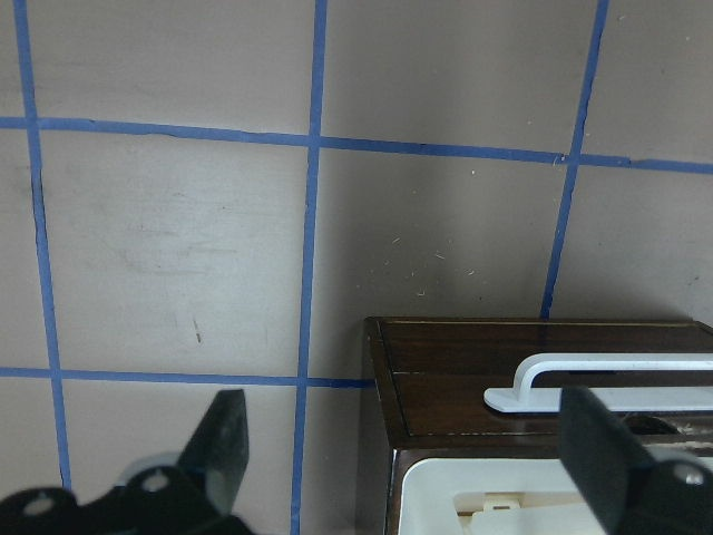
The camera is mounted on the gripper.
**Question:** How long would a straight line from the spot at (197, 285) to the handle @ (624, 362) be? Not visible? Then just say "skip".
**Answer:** 35.9 cm.

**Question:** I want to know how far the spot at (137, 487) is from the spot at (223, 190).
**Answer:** 38.5 cm.

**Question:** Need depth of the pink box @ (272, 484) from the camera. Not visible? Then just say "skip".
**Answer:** skip

